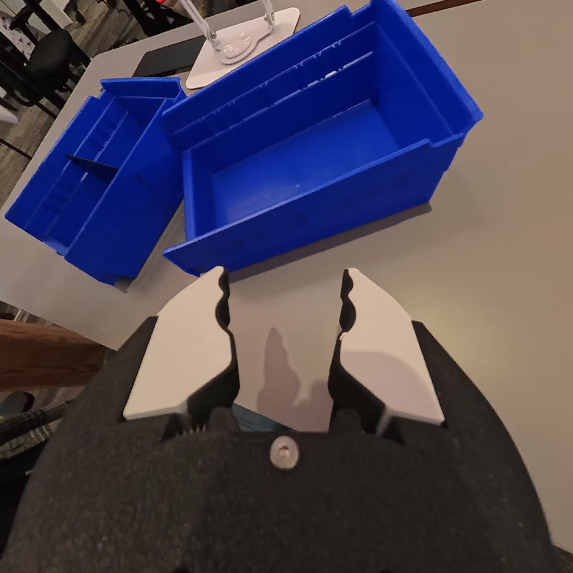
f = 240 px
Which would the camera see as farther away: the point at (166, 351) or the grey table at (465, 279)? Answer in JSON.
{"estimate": "grey table at (465, 279)"}
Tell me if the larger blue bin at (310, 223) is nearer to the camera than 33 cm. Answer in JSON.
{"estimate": true}
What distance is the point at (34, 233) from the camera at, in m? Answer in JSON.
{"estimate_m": 0.406}
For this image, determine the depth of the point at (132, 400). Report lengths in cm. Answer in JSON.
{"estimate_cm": 6.2}
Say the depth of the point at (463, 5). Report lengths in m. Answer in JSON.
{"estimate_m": 0.329}
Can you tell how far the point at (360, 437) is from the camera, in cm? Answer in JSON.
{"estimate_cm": 5.2}
